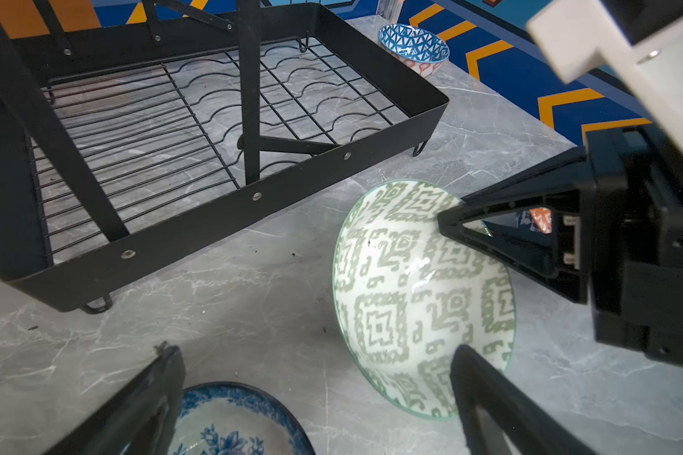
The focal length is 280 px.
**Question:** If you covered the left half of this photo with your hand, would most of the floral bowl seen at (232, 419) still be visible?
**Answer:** no

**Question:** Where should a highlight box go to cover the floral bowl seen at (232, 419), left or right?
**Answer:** left

